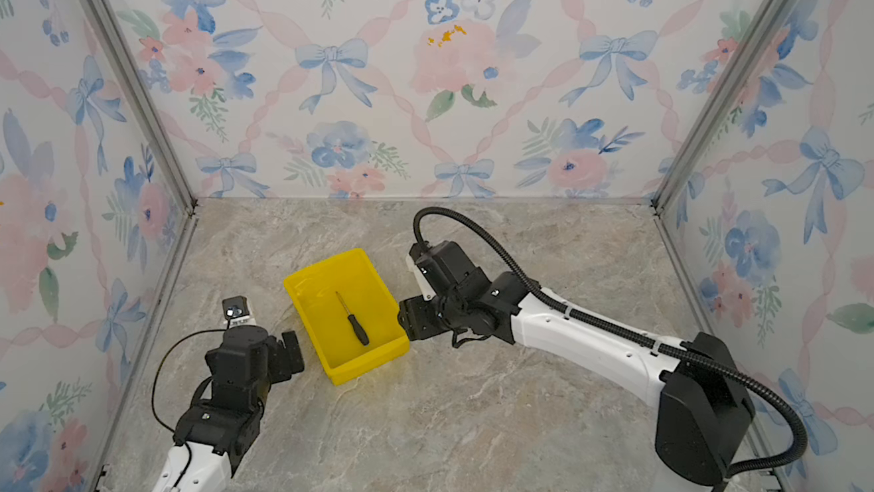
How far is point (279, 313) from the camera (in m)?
1.027
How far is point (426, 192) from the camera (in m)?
1.251
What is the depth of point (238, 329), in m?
0.655
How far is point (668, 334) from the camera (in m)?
0.996
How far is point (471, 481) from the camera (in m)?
0.827
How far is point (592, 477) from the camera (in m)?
0.828
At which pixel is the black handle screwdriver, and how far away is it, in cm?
(361, 333), 97.7 cm
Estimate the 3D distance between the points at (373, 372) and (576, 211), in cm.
64.1
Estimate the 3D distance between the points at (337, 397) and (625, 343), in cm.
56.1
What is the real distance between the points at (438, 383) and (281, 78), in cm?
68.3
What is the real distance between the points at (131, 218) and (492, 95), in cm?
79.2
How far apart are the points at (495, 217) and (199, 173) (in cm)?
72.3
